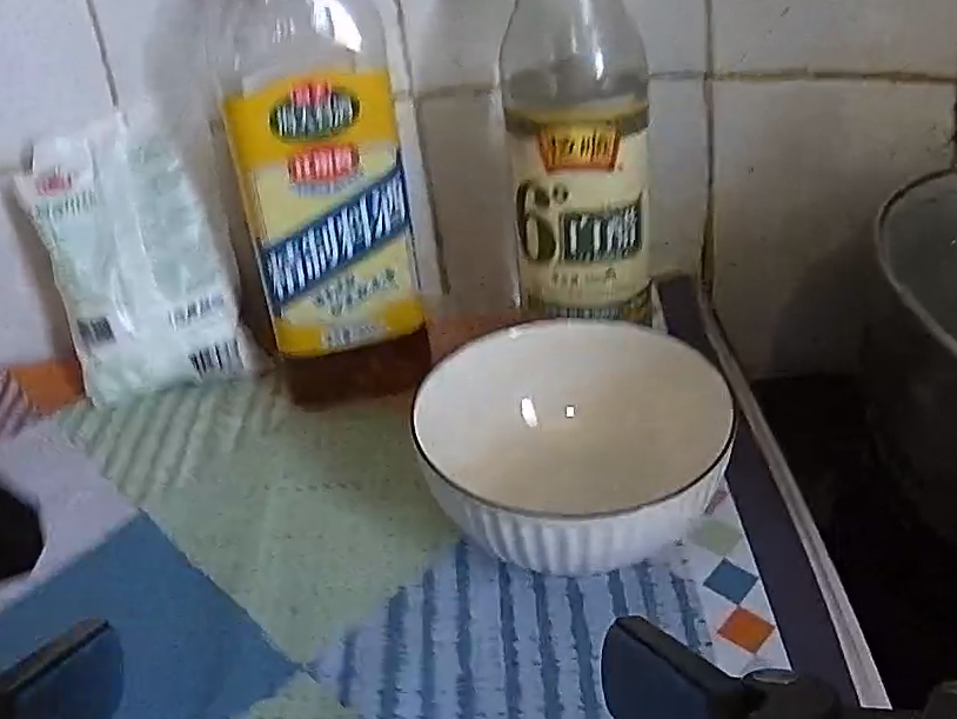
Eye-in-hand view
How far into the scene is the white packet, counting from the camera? Roughly 415 mm.
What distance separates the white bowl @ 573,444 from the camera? Roughly 338 mm.
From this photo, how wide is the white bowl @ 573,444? Roughly 111 mm.
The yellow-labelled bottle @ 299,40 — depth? Roughly 339 mm.
